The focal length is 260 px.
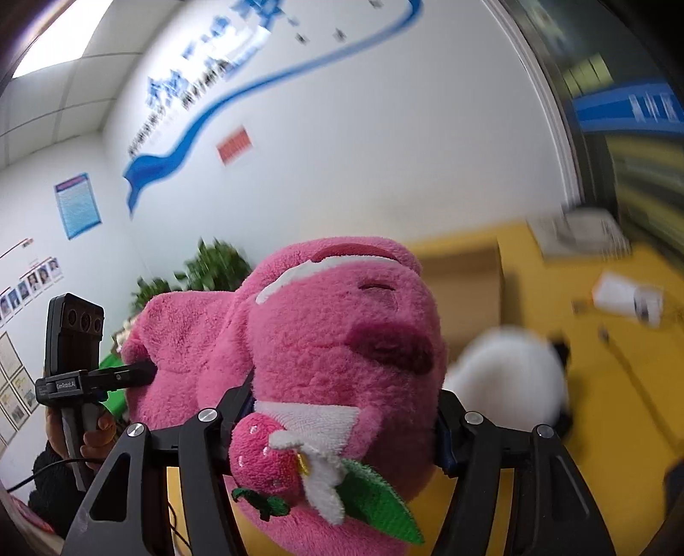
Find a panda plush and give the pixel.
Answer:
[505,372]

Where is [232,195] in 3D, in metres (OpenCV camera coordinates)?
(-0.578, -0.540, 1.271)

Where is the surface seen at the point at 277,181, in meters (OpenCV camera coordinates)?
(-0.290, -0.536, 1.139)

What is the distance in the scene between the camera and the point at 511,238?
717 millimetres

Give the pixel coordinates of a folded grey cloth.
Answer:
[586, 231]

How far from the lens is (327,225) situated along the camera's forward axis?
3.817ft

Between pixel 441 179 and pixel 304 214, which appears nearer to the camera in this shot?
pixel 441 179

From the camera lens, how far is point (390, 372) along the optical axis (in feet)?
0.251

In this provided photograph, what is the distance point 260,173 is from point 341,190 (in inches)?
16.95

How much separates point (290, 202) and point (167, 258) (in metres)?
1.320

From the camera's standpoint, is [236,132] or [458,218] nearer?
[458,218]

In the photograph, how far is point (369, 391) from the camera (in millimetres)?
73

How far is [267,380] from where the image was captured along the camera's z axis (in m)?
0.081

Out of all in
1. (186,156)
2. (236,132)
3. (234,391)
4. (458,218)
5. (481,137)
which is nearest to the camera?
(234,391)

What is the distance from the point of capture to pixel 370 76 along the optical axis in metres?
0.751

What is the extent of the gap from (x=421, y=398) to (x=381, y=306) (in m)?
0.033

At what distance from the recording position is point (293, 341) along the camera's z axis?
0.083m

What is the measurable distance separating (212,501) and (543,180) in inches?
45.41

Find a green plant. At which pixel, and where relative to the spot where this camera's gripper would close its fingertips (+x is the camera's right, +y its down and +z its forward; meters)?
[214,265], offset (-0.685, -0.200, 1.193)

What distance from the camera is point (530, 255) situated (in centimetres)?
57.9
